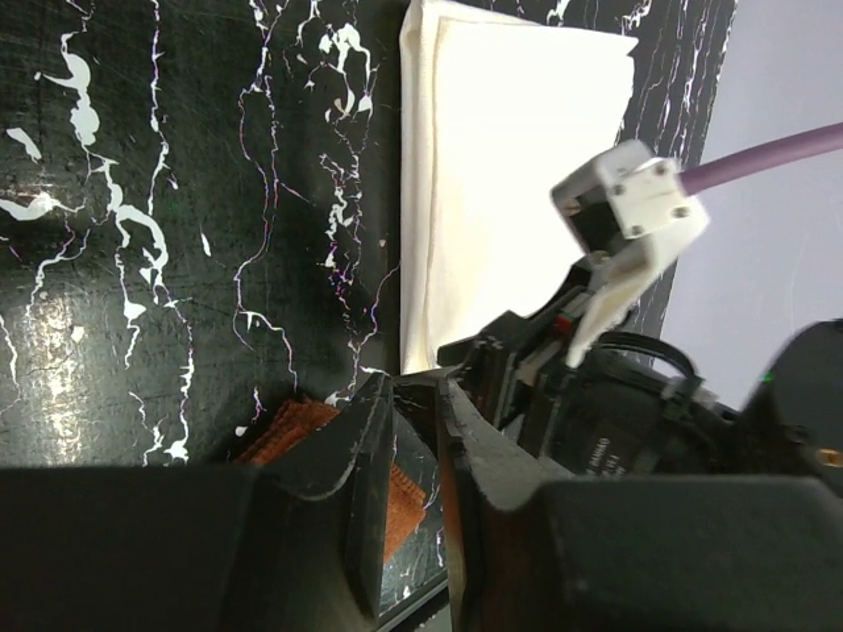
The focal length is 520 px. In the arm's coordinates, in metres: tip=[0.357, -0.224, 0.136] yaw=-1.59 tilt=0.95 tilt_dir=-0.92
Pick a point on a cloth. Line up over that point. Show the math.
Cloth: at (510, 102)
Where the gripper would land: (213, 298)
Gap right in the picture ≈ 0.209 m
Gap up in the picture ≈ 0.092 m
Picture right, in the arm's axes = (cos(yaw), sin(yaw)) = (cos(-1.59), sin(-1.59)) = (-0.019, -1.000)
Picture up, in the arm's axes = (-sin(yaw), cos(yaw)) = (1.000, -0.019)
Move = gap right * picture right + gap up * picture up = 0.209 * (-0.019, -1.000) + 0.092 * (1.000, -0.019) = (0.088, -0.211) m
New position = tip + move = (0.357, -0.224) + (0.088, -0.211) = (0.445, -0.435) m
Distance to move = sqrt(0.088^2 + (-0.211)^2) = 0.229 m
Lined up to begin with (within 0.02 m)? 0.229 >= 0.02, so no
